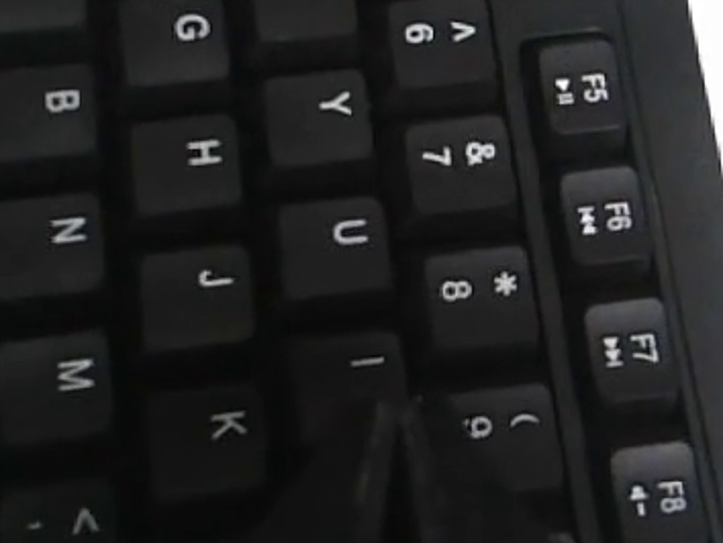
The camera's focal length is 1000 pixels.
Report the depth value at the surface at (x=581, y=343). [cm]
13.5 centimetres
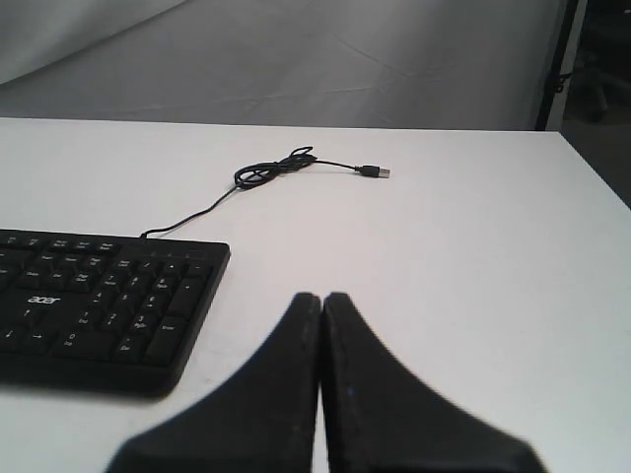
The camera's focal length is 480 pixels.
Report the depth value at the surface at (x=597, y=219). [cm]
47.9 centimetres
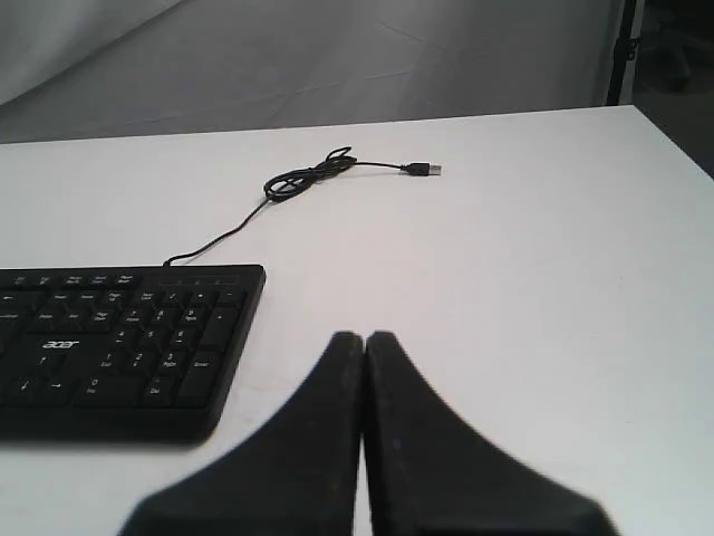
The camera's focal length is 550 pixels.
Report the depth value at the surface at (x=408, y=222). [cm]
47.3 centimetres
